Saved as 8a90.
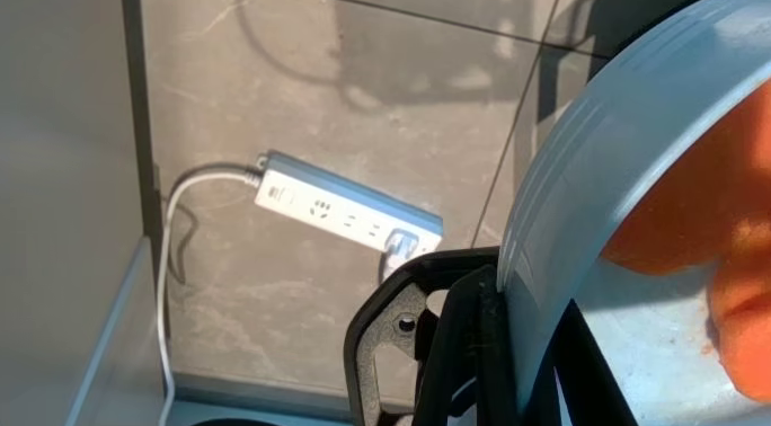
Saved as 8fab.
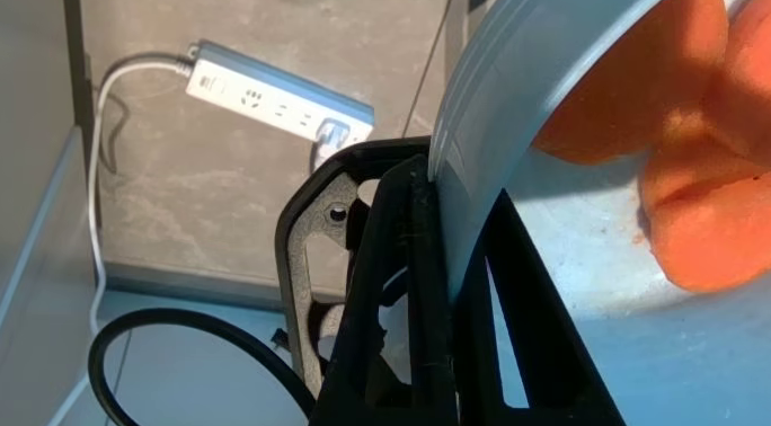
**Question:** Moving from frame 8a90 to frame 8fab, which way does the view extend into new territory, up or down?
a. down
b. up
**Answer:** a

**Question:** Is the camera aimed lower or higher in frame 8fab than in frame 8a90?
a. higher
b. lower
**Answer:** b

